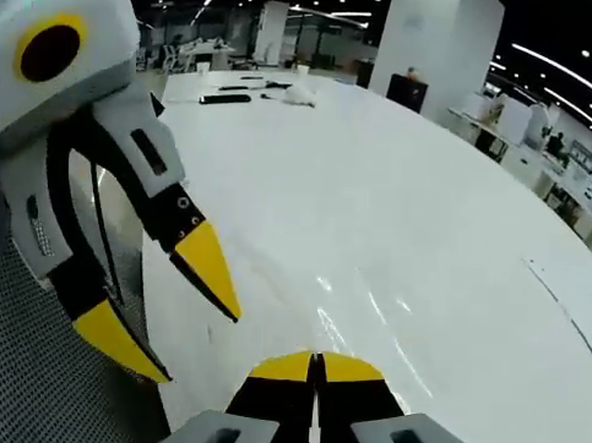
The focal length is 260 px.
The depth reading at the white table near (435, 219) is 39.3 cm.
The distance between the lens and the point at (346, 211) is 36.8 cm.
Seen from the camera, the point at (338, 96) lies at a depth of 105.5 cm.
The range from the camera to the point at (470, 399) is 16.3 cm.
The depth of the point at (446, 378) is 18.4 cm.
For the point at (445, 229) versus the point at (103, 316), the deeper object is the point at (445, 229).
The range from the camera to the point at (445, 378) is 18.4 cm.
